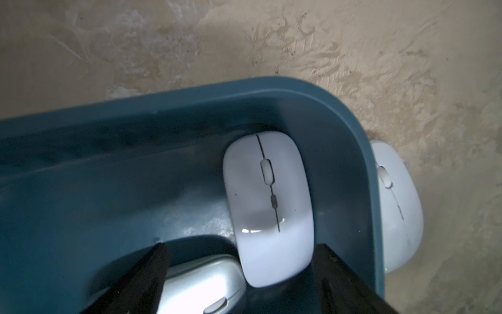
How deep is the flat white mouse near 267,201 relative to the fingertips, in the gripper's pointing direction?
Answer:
2.4 centimetres
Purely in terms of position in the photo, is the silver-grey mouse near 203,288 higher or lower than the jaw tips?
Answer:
lower
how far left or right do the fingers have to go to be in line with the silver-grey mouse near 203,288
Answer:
2.6 centimetres left
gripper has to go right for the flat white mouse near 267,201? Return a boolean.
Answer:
true
